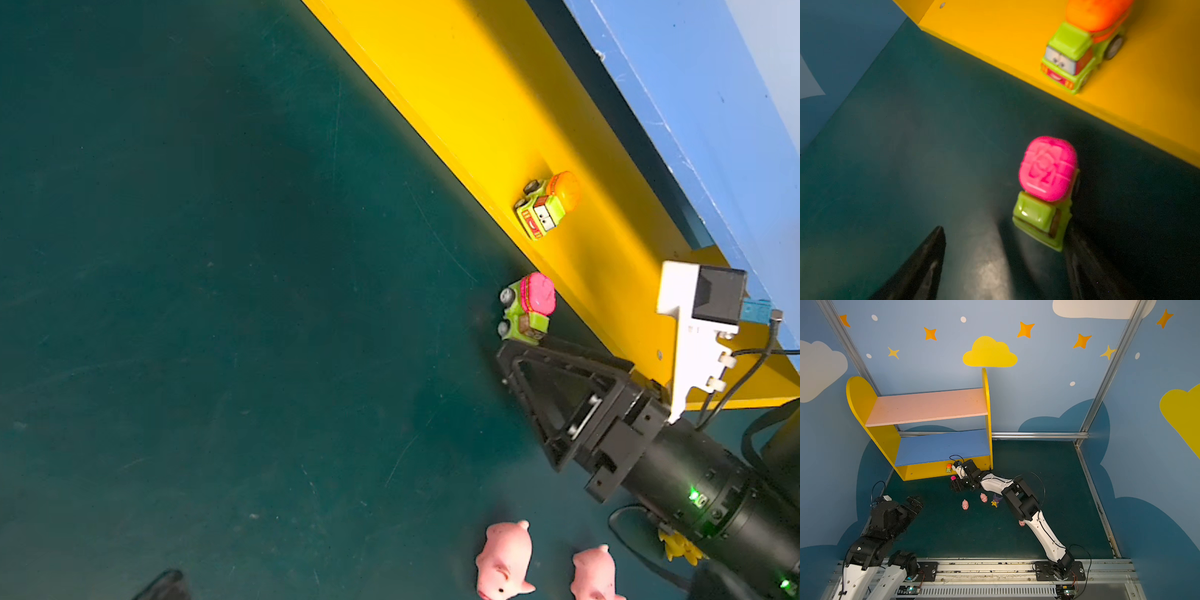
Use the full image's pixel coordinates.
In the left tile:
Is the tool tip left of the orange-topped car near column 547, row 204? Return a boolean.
True
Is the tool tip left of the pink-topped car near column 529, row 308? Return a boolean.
True
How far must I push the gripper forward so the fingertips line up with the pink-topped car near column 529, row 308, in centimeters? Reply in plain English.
Along the gripper's pointing direction, the pink-topped car near column 529, row 308 lies ahead of the fingertips by 24.2 centimeters.
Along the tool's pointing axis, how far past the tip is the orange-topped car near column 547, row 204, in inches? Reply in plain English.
The fingertips would draw even with the orange-topped car near column 547, row 204 after a forward move of 11.5 inches.
